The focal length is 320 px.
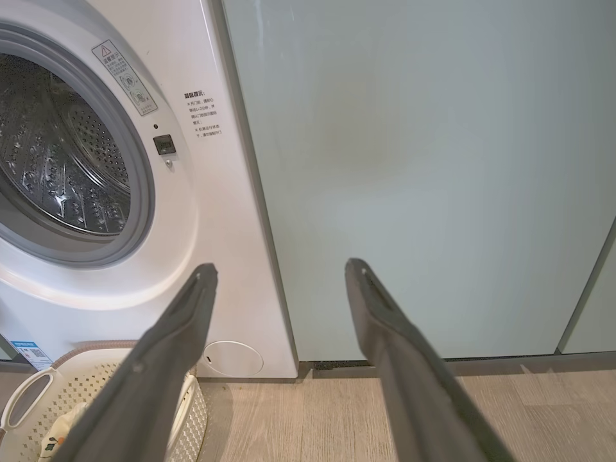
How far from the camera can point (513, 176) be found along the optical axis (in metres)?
0.365

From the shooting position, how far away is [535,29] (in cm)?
28.7

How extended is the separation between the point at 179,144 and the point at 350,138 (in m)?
0.203

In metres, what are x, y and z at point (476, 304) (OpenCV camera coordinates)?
(0.246, 0.108, 0.473)

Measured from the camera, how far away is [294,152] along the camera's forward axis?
1.161 ft

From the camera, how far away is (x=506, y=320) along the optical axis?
0.490 m

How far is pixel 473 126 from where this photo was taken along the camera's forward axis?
0.335m

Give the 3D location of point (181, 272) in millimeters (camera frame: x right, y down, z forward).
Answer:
(-189, 63, 456)

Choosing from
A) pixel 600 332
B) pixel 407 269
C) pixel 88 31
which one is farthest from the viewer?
pixel 600 332

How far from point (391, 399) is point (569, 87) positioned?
0.381m

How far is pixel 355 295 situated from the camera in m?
0.094

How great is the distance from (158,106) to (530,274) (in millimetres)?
523

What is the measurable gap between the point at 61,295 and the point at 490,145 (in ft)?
2.271

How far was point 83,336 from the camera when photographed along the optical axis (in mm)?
563

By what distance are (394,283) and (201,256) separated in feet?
0.918

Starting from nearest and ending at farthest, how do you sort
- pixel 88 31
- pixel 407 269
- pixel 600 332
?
1. pixel 88 31
2. pixel 407 269
3. pixel 600 332

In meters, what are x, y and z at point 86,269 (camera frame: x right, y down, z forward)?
(-0.373, 0.065, 0.495)

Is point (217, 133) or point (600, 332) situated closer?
point (217, 133)

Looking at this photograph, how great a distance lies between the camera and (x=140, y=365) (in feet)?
0.208

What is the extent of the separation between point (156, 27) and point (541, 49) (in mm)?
364

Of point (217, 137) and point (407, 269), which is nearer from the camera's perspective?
point (217, 137)

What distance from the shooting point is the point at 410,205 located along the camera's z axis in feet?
1.268

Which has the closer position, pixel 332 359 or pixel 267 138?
pixel 267 138
